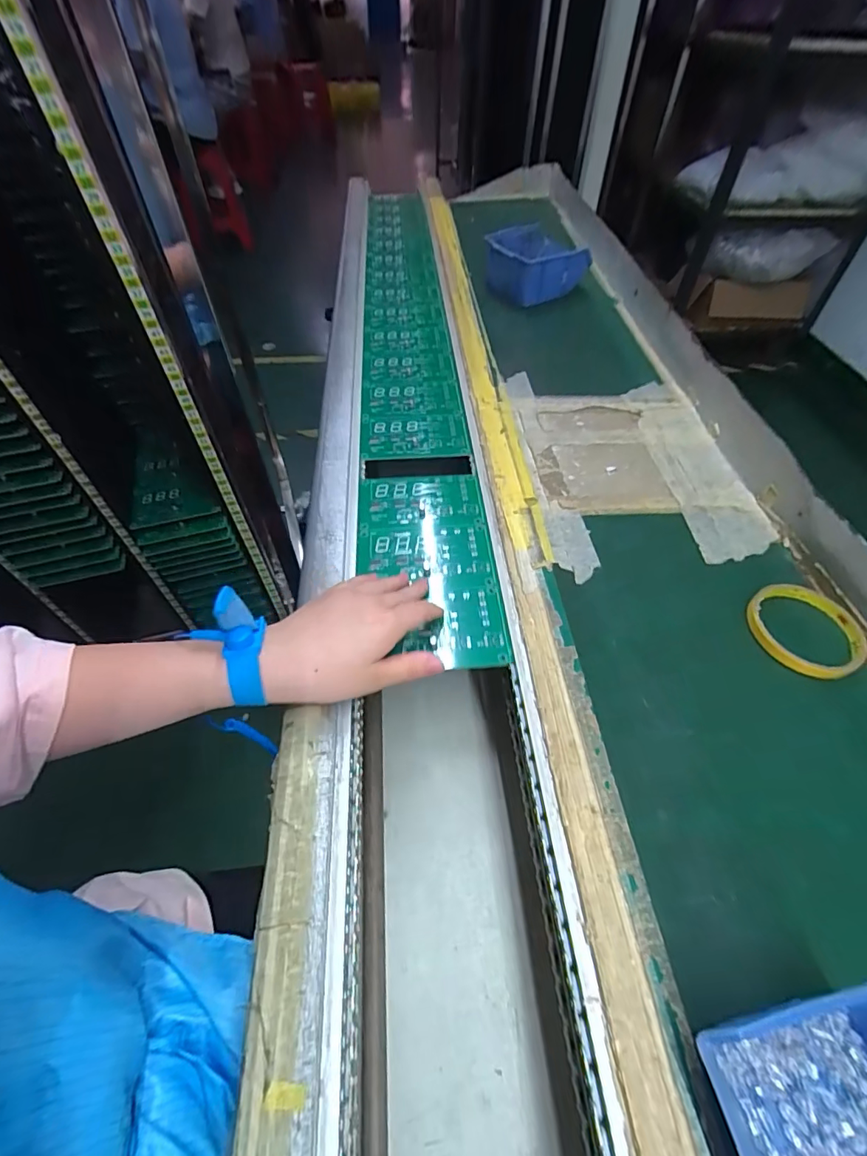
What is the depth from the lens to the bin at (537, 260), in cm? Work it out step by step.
Opposite edges: (485, 264), (591, 264)
Real size parallel to the image plane ≈ 17.3 cm
Size in pixels = 591 - 485 = 106 px
Focal length ≈ 490 px
Distance from the camera = focal length · real size / size in pixels = 490 · 17.3 / 106 = 80.0 cm
